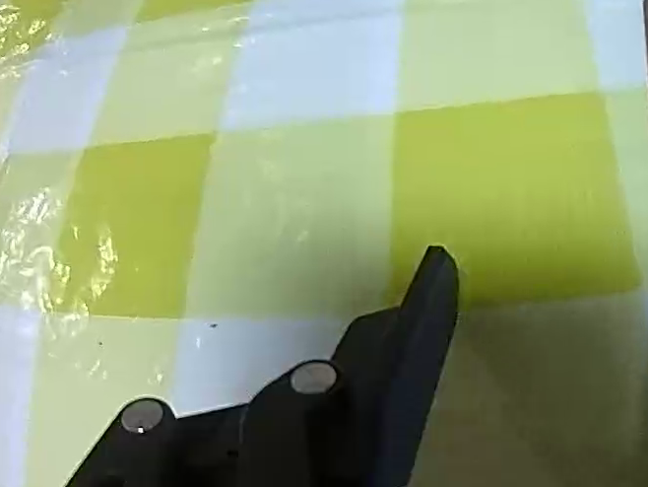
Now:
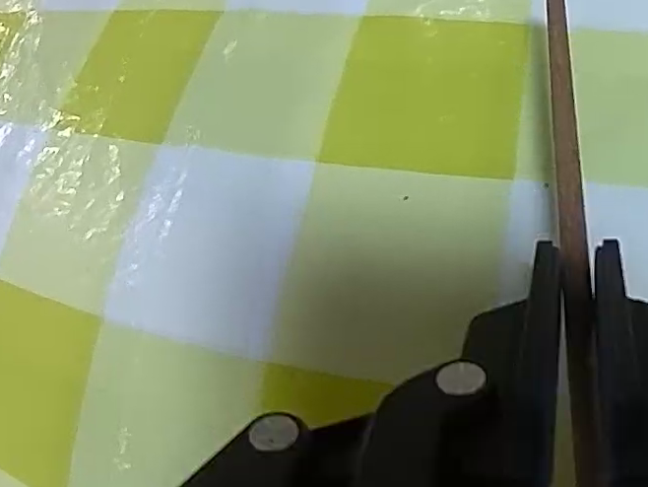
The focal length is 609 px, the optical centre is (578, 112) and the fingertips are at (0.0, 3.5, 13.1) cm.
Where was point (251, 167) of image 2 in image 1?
out of view
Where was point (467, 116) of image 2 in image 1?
[151, 249]
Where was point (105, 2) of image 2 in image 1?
out of view
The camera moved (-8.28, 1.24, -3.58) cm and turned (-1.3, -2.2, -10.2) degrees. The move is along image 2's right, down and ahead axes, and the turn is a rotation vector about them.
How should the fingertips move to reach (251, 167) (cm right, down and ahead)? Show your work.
In image 1: out of view, so can't triangulate
Depth ≈ 15.6 cm
Right of the camera ≈ -9.4 cm
Down from the camera ≈ 1.6 cm
From the fingertips = (right, down, depth) - fingertips = (-9.4, 1.6, 15.6) - (0.0, 3.5, 13.1) = (-9.4, -1.9, 2.5) cm
Between the fingers? no
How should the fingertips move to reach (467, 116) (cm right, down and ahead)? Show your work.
In image 1: (151, 249)
Lens distortion: too large to triangulate
Depth ≈ 17.2 cm
Right of the camera = (x - centre x) × depth / focal length = (467 - 578) × 17.2 / 609 = -3.1 cm
Down from the camera = (y - centre y) × depth / focal length = (116 - 112) × 17.2 / 609 = 0.1 cm
From the fingertips = (right, down, depth) - fingertips = (-3.1, 0.1, 17.2) - (0.0, 3.5, 13.1) = (-3.1, -3.4, 4.1) cm
Between the fingers? no
